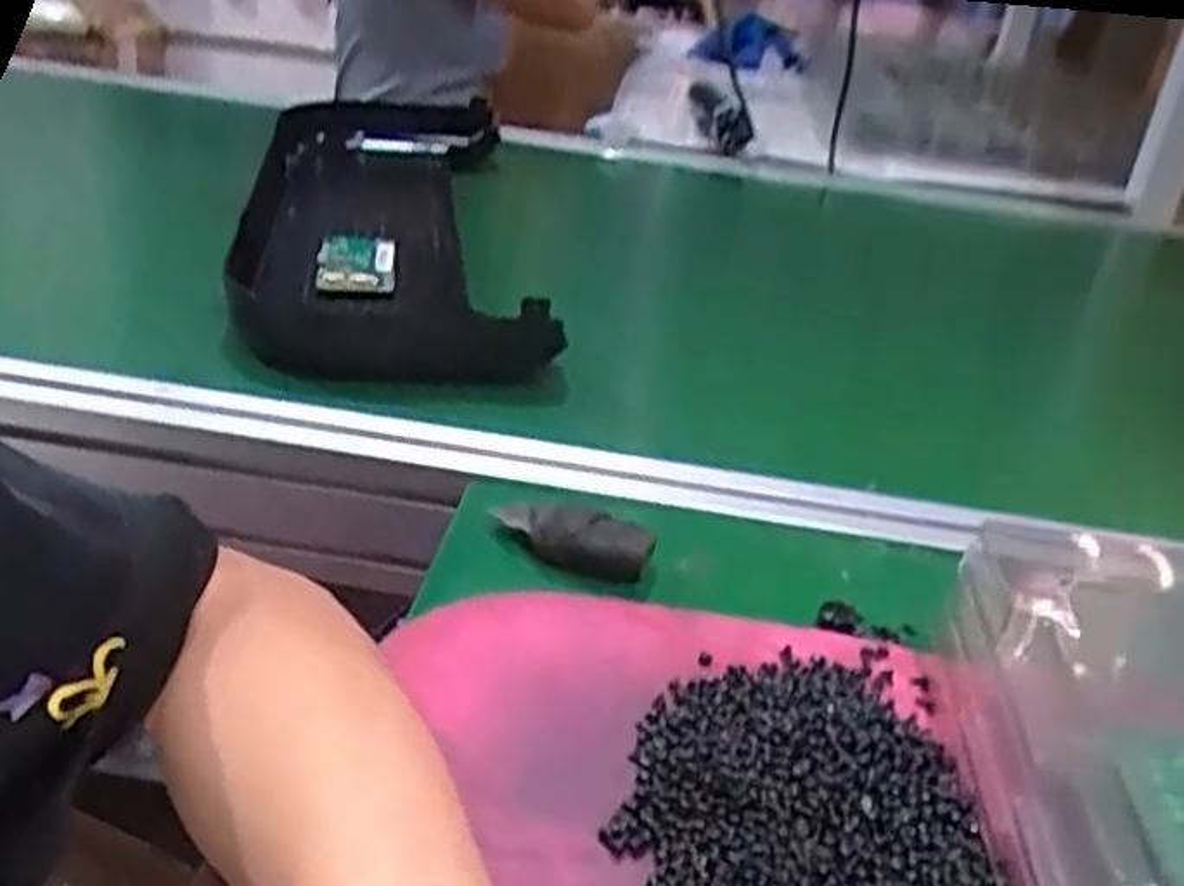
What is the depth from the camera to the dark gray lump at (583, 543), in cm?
46.1
